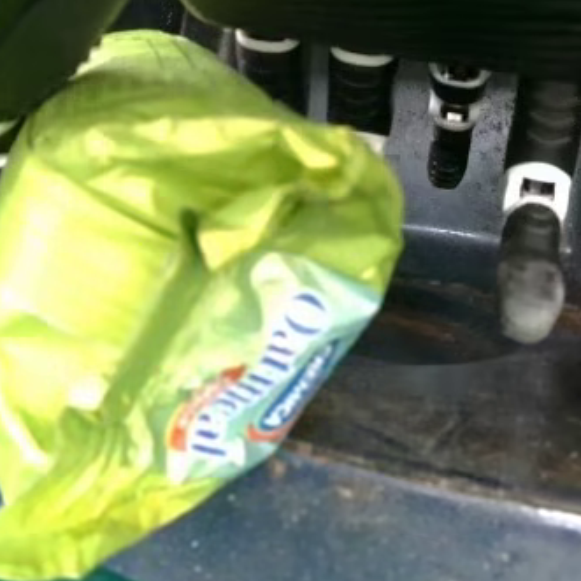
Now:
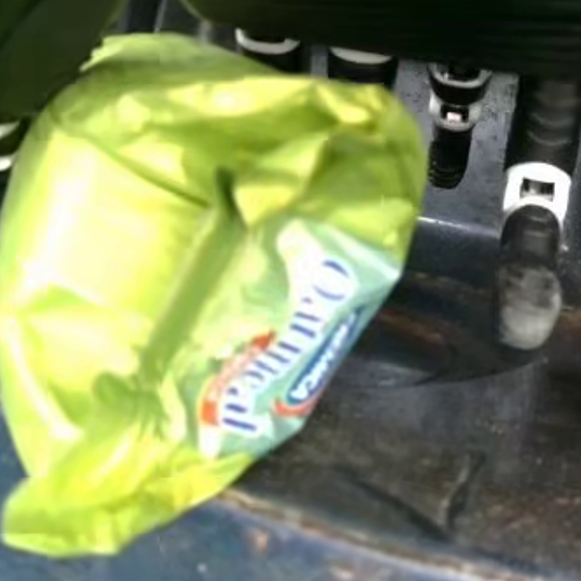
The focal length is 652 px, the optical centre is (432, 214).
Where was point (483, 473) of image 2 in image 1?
[468, 423]
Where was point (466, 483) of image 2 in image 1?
[451, 429]
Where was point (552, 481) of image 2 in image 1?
[527, 431]
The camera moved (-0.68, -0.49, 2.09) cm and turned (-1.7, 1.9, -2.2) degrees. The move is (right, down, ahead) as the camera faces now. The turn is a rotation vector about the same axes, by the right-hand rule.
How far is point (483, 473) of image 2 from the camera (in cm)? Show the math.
In image 1: (468, 423)
Lens distortion: too large to triangulate
Estimated depth ≈ 9.8 cm
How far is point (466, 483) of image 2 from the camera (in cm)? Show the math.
In image 1: (451, 429)
Lens distortion: too large to triangulate
Estimated depth ≈ 9.2 cm
